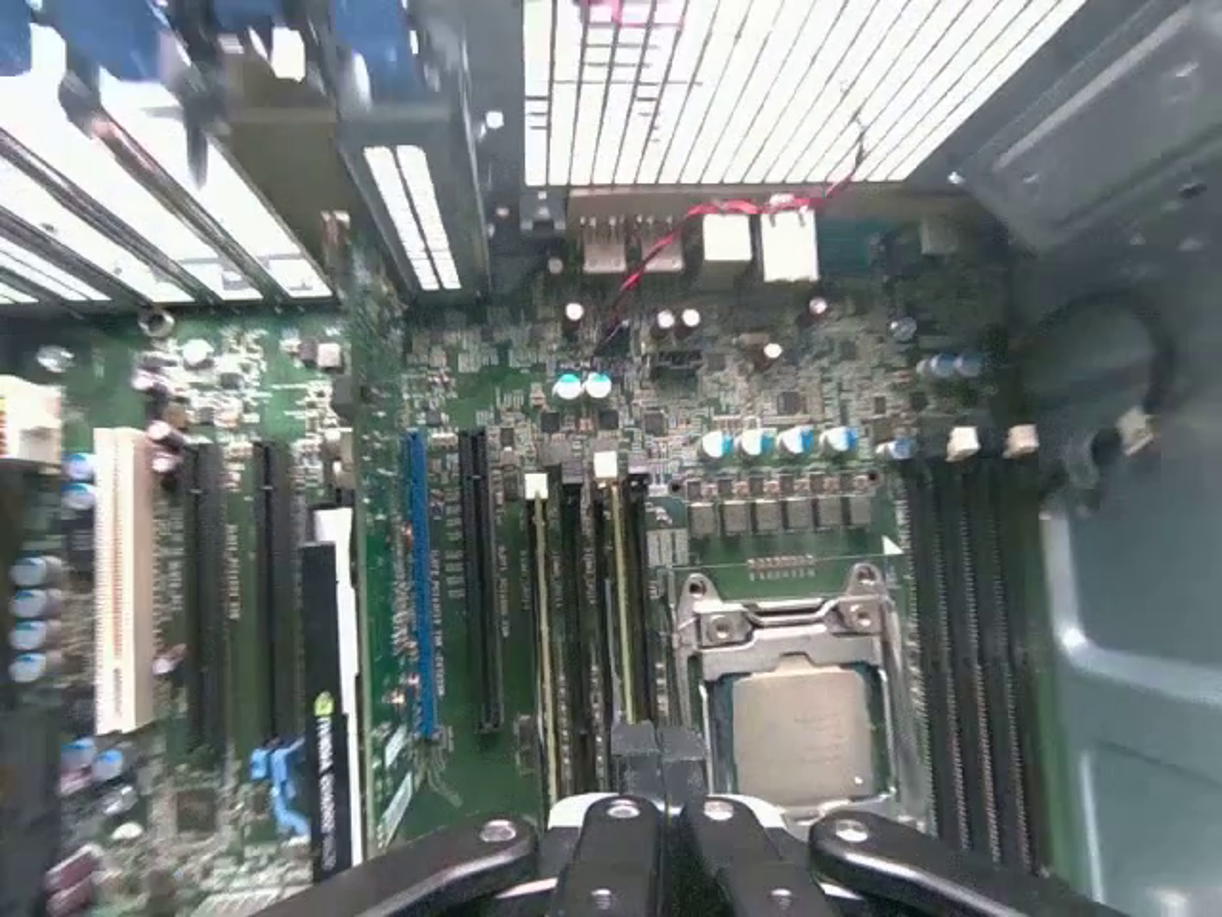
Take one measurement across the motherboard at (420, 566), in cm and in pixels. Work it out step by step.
True size ≈ 29.7 cm
Opposite edges: (63, 591), (1004, 526)
Size in the image = √((1004 - 63)² + (591 - 526)²) = 943 px
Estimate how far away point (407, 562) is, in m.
0.212
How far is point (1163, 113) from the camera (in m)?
0.157
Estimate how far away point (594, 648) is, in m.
0.234
